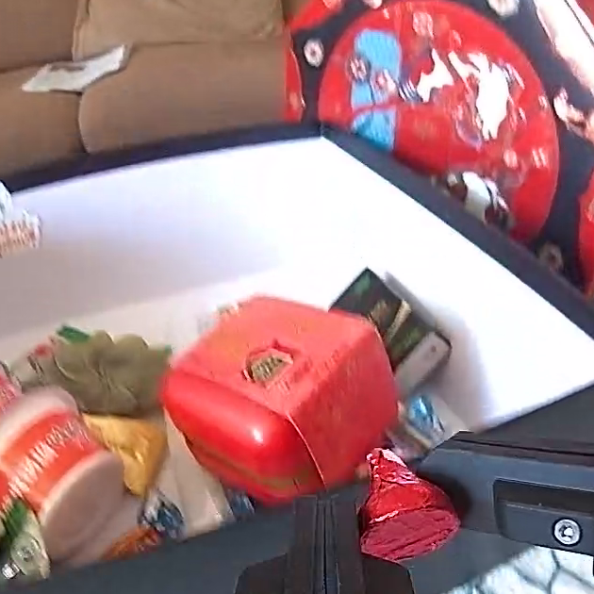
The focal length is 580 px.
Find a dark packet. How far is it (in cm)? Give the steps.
Position in the image: (400, 327)
Edges: (357, 277), (430, 375)
Size in the image = sqrt((430 - 357)^2 + (375 - 277)^2) = 122 px
True size ≈ 6.9 cm
Distance = focal length * true size / size in the image = 580 * 6.9 / 122 = 32.8 cm
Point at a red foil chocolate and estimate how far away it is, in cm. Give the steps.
Position in the image: (404, 516)
Edges: (365, 501), (458, 516)
Size in the image = sqrt((458 - 365)^2 + (516 - 501)^2) = 94 px
True size ≈ 1.8 cm
Distance = focal length * true size / size in the image = 580 * 1.8 / 94 = 11.1 cm
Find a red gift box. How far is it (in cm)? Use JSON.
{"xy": [466, 82], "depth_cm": 27.8}
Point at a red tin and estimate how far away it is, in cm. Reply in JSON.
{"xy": [277, 393], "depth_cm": 20.4}
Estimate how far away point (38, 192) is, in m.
0.32
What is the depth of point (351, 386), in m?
0.22
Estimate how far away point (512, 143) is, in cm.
27.8
